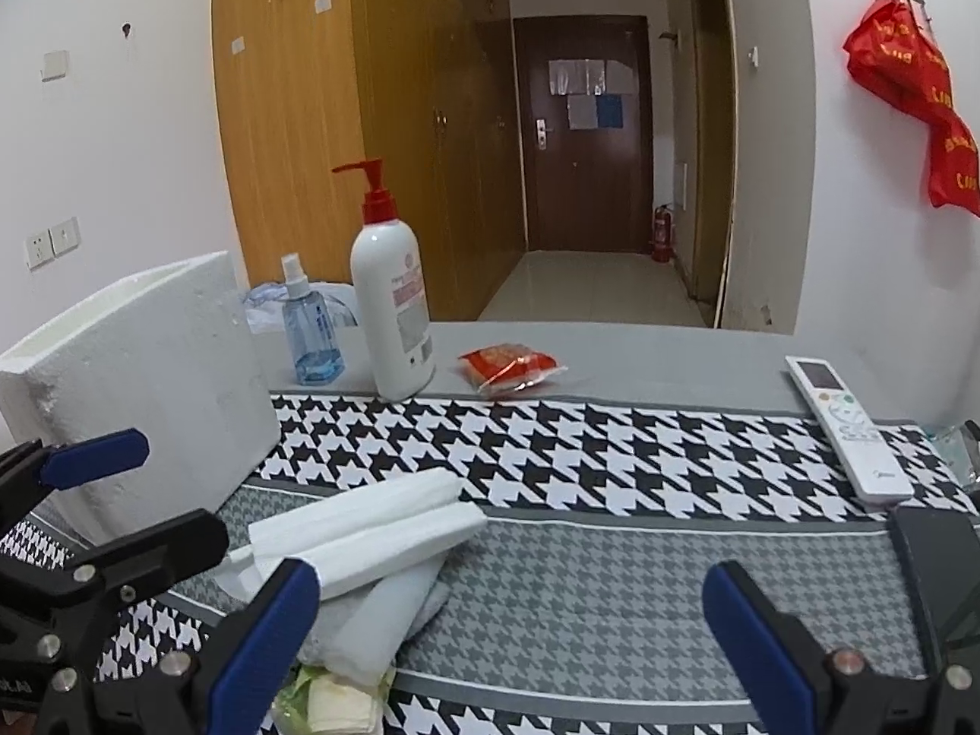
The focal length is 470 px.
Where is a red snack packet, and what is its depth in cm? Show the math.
Position in the image: (498, 369)
Edges: (468, 377), (552, 357)
Span in the image = √((552 − 468)² + (377 − 357)²) = 86 px
Actual span ≈ 7.3 cm
Depth = focal length × actual span / span in the image = 470 × 7.3 / 86 = 39.9 cm
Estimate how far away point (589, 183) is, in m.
3.28
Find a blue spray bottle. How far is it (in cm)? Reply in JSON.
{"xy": [308, 324], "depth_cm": 39.8}
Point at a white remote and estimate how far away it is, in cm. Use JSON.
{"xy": [878, 479], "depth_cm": 23.4}
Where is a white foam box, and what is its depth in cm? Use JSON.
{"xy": [156, 353], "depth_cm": 21.9}
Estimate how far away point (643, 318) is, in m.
2.41
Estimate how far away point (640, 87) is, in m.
2.73
